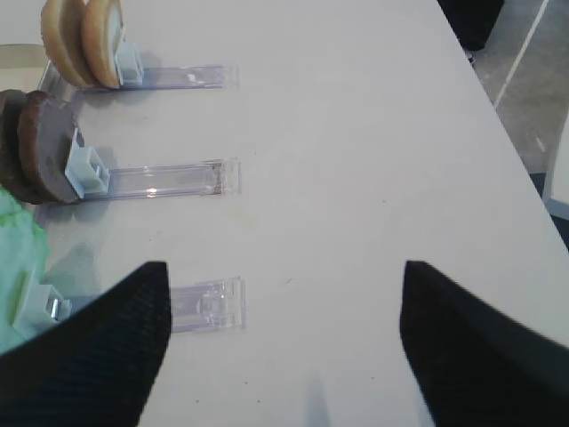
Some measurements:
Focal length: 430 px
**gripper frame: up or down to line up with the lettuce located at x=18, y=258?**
down

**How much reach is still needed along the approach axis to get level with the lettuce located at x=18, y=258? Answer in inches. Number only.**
5.9

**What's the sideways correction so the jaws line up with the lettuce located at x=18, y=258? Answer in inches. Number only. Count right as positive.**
-6.9

